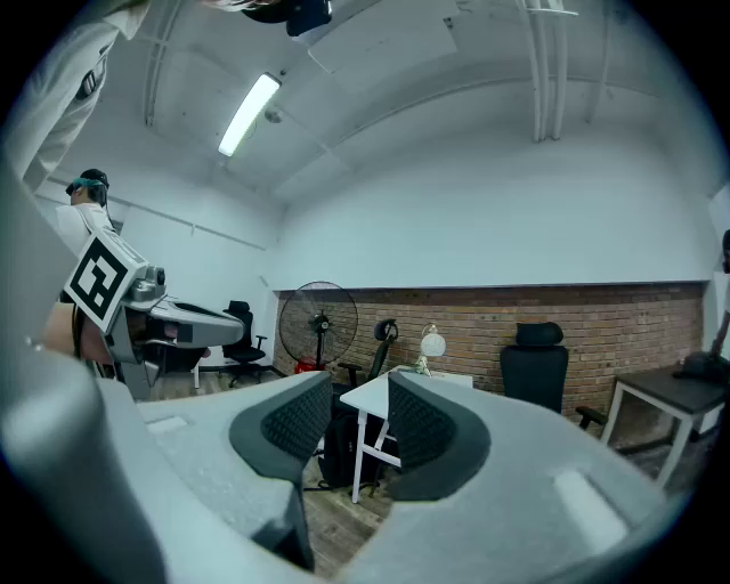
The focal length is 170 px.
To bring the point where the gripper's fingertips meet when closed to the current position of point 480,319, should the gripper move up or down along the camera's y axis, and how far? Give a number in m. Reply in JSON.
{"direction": "down", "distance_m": 0.172}

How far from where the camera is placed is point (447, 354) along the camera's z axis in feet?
4.163

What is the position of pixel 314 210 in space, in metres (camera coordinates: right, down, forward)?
(-0.775, -1.217, 2.425)

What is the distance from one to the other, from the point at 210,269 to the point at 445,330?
3067 mm

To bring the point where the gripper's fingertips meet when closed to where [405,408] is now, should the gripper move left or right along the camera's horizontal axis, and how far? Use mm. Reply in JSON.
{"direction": "right", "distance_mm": 29}

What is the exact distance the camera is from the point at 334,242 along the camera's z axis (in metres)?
2.019

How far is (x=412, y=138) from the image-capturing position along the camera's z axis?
154.5 centimetres

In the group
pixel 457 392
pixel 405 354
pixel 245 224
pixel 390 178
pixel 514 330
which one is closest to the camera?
pixel 457 392

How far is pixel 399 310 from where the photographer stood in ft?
5.162

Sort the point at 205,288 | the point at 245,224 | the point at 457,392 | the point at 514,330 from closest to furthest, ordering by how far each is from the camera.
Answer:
the point at 457,392 < the point at 514,330 < the point at 205,288 < the point at 245,224

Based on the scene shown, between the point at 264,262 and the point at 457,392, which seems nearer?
the point at 457,392

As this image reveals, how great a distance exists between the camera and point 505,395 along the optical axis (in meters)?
0.785

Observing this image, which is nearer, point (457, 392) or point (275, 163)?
point (457, 392)

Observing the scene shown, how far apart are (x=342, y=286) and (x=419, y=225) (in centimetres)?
98.1

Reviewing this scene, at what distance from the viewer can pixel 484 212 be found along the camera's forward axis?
44.60 inches

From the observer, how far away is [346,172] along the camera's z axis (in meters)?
2.163

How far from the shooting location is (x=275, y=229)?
9.491ft

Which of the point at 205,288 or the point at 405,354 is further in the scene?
the point at 205,288

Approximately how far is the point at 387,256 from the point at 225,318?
1.500 meters

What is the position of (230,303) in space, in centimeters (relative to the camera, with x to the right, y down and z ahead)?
(-200.8, 19.8, 220.1)

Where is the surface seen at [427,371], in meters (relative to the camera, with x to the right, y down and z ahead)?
(0.447, 0.584, 1.147)

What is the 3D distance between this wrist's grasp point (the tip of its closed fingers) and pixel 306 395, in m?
0.042

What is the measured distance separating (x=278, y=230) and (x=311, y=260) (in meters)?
1.364

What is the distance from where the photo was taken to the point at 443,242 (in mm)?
1299

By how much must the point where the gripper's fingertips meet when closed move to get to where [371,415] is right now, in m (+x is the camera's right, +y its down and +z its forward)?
(0.035, 0.537, 0.605)

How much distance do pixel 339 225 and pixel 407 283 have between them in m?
1.166

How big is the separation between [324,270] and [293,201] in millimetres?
1864
